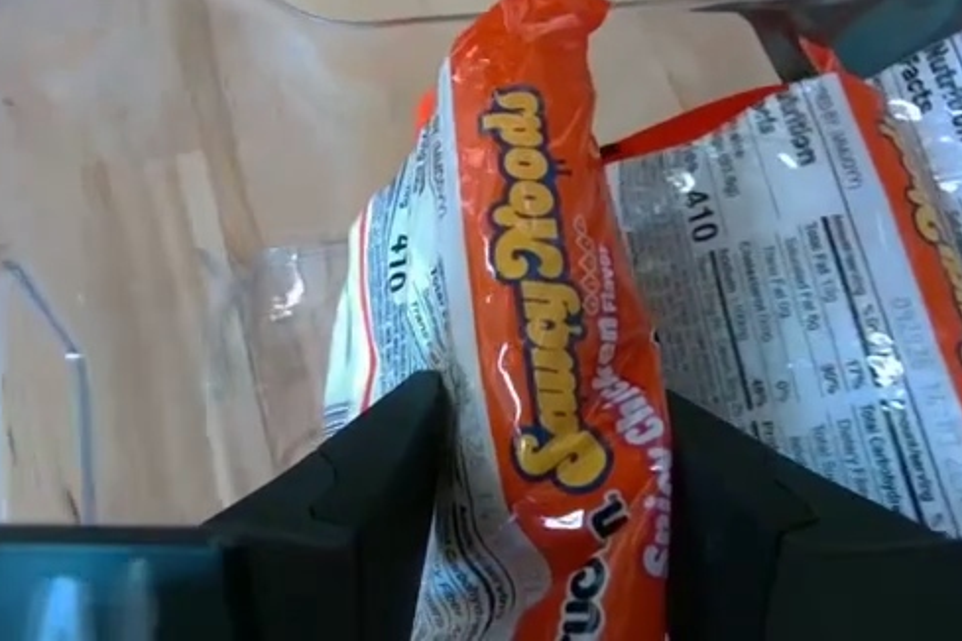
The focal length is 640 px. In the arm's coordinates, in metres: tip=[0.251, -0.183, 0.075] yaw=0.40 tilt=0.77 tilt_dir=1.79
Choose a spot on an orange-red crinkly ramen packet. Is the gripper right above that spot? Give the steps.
Orange-red crinkly ramen packet: at (545, 358)
Going straight down, the gripper lands at: (537, 403)
Error right in the picture ≈ -0.007 m
Error up in the picture ≈ -0.002 m
Picture right, in the arm's axes = (cos(yaw), sin(yaw)) = (cos(0.40), sin(0.40)) = (0.921, 0.389)
Picture up, in the arm's axes = (-sin(yaw), cos(yaw)) = (-0.389, 0.921)
Move = error right × picture right + error up × picture up = -0.007 × (0.921, 0.389) + (-0.002) × (-0.389, 0.921) = (-0.006, -0.005) m
New position = tip + move = (0.251, -0.183) + (-0.006, -0.005) = (0.245, -0.188) m
Length of the move = √((-0.006)² + (-0.005)²) = 0.008 m
Lined up (within 0.02 m)? 0.008 < 0.02, so yes
